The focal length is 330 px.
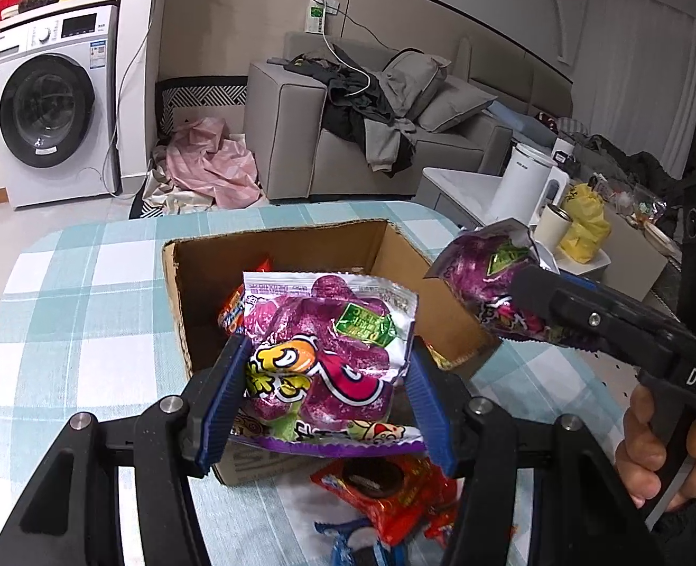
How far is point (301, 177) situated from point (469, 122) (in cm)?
137.8

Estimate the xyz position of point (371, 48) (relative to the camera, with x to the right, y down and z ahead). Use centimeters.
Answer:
(20.9, -174.1, 197.2)

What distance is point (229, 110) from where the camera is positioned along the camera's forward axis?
1.938 m

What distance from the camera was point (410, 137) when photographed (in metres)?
1.672

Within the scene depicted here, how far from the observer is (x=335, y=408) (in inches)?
4.25

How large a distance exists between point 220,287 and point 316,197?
4.470 feet

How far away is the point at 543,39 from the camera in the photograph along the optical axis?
2381 mm

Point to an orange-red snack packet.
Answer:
(233, 314)

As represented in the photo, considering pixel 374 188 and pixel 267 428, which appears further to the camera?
pixel 374 188

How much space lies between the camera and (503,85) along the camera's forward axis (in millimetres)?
2583

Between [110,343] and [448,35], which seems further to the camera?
[448,35]

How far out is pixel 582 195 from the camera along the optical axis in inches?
37.07

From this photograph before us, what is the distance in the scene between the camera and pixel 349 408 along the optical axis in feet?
0.358

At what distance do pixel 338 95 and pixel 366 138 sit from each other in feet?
0.809

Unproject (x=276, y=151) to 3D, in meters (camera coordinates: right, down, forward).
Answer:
(-0.310, -0.571, 1.312)

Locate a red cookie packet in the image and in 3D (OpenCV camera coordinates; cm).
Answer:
(388, 492), at (3.3, 16.2, 21.2)

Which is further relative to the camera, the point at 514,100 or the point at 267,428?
the point at 514,100

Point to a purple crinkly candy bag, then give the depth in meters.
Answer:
[331, 348], 0.114 meters

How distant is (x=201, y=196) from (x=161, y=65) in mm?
1232

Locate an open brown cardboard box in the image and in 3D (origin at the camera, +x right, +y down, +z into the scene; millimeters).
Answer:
(292, 263), at (-56, -20, 328)

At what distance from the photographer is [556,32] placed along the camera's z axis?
7.711ft
